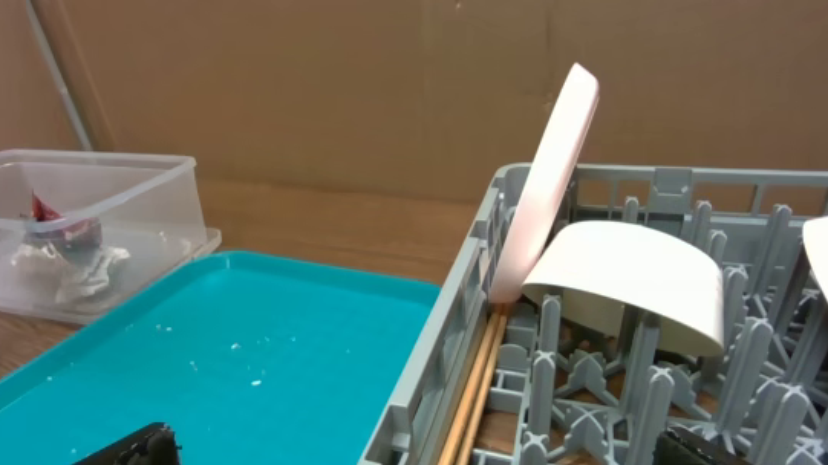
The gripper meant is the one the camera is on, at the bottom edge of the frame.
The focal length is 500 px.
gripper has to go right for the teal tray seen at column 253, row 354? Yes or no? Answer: No.
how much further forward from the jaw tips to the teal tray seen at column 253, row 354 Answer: 10.3 in.
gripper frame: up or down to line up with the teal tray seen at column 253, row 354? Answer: Down.
